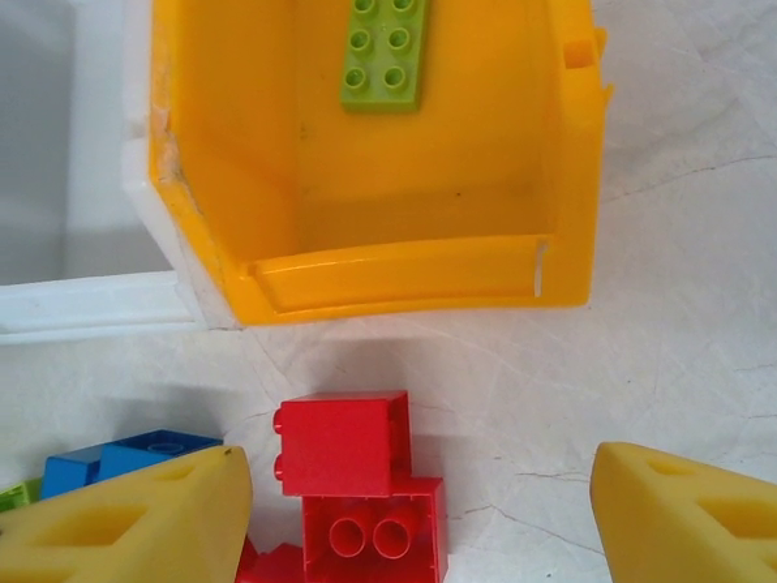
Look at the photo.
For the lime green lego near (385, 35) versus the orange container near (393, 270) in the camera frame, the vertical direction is up.
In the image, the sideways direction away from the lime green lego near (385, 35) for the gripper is right.
